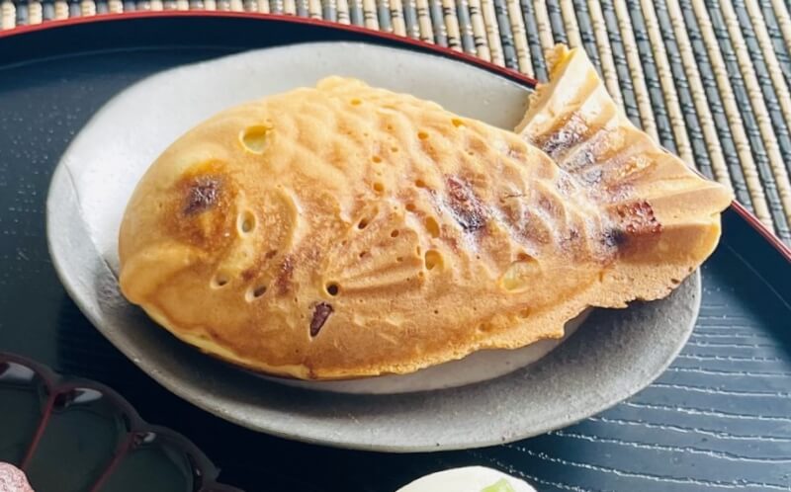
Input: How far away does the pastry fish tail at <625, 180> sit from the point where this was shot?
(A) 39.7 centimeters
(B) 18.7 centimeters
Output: A
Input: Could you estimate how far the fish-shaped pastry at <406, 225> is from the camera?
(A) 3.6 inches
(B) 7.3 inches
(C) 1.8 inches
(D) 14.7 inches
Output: D
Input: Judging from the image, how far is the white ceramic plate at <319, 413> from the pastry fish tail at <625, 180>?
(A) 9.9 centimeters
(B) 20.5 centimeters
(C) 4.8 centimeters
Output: A
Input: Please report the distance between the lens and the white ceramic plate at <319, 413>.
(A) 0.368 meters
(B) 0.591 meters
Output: A
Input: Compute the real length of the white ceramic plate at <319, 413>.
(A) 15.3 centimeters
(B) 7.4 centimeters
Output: A
